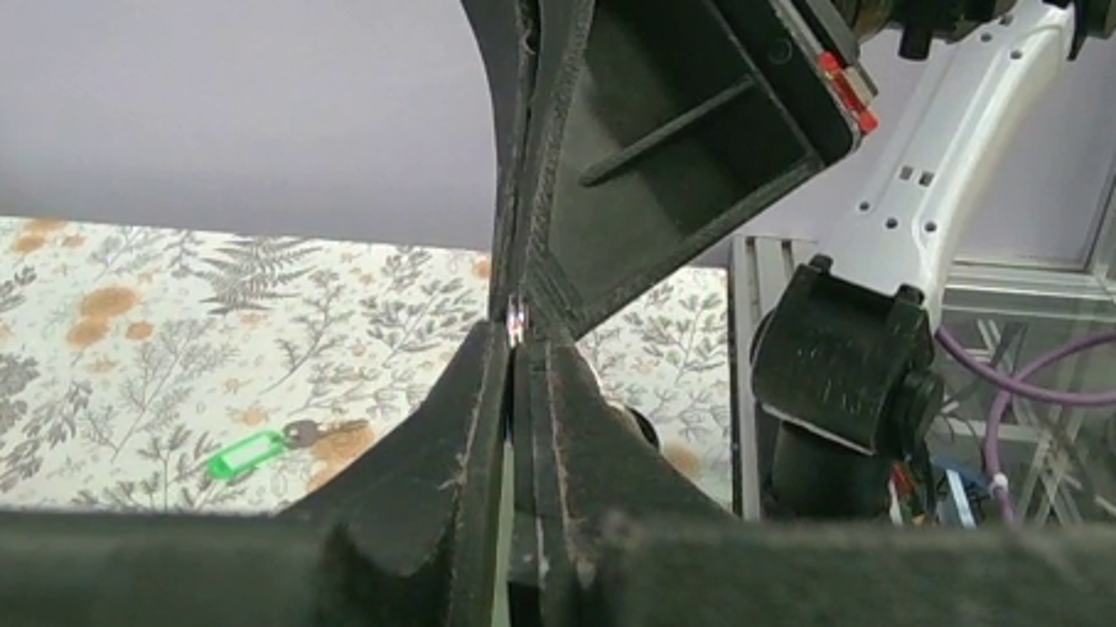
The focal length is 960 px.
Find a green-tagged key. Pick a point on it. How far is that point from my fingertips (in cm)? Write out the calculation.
Where the fingertips would meet: at (507, 348), depth ~ 14.9 cm
Green-tagged key: at (261, 448), depth ~ 59.5 cm
Ahead = object depth - fingertip depth = 59.5 - 14.9 = 44.6 cm
Right of the fingertips ~ -16.5 cm
Down from the fingertips ~ 11.8 cm
Distance = sqrt(ahead**2 + right**2 + down**2) = sqrt(44.6**2 + (-16.5)**2 + 11.8**2) = 49.0 cm
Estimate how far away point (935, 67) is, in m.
0.509
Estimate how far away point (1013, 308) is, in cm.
75.1
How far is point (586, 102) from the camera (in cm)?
19.2
